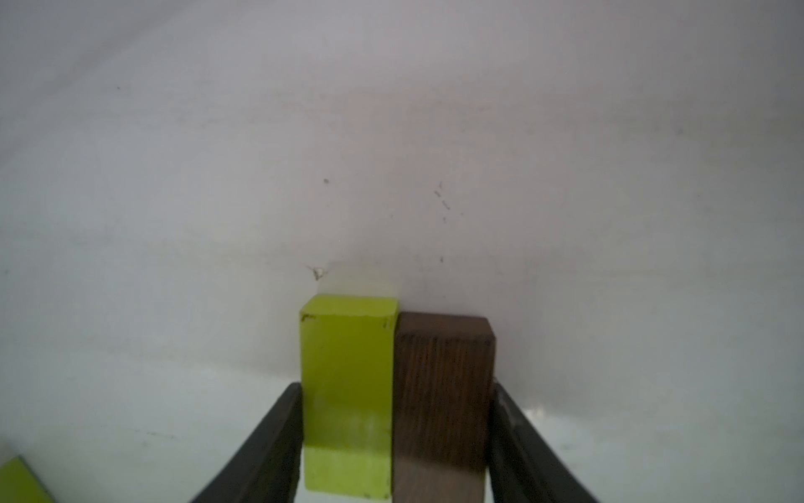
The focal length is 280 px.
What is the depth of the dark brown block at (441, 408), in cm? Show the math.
True size ≈ 2.9 cm
Edge pixels: (393, 407), (489, 410)
Size in pixels = √((489 - 393)² + (410 - 407)²) = 96 px
Depth = focal length · true size / size in pixels = 280 · 2.9 / 96 = 8.5 cm
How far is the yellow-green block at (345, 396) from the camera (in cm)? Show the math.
True size ≈ 2.8 cm
Edge pixels: (302, 395), (391, 399)
Size in pixels = √((391 - 302)² + (399 - 395)²) = 89 px
Depth = focal length · true size / size in pixels = 280 · 2.8 / 89 = 8.8 cm
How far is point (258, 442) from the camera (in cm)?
6.9
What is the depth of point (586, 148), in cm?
8.4
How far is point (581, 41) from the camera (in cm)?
8.0
